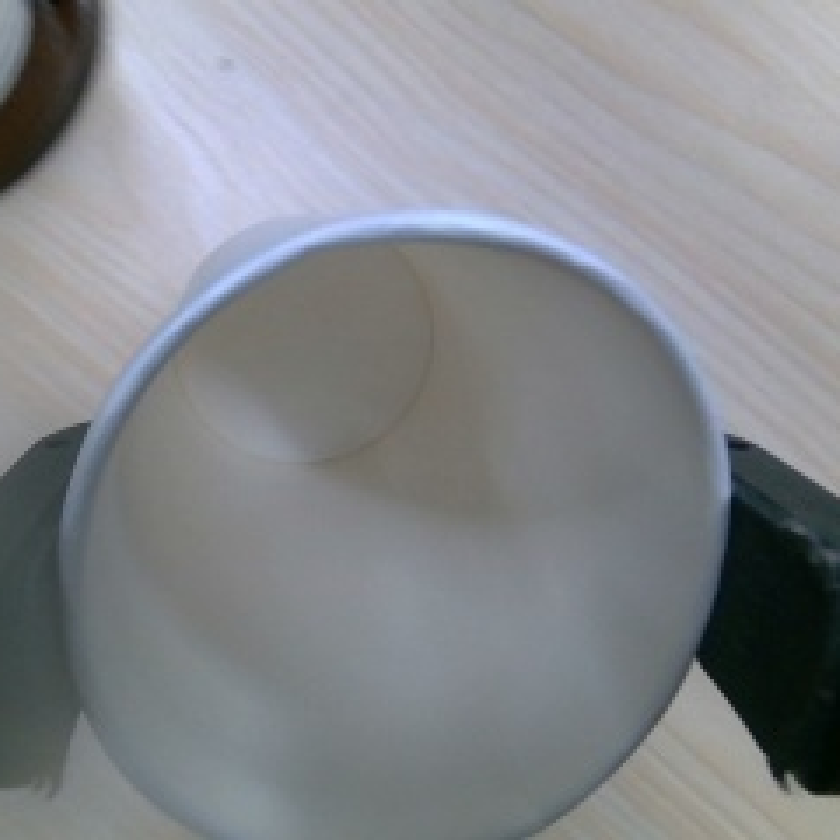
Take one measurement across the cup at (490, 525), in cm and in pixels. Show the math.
True size ≈ 6.6 cm
Endpoints: (64, 525), (726, 525)
Size in the image = 726 − 64 = 662 px
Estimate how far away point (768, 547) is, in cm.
7.4
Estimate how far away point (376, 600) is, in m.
0.113
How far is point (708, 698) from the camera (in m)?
0.189
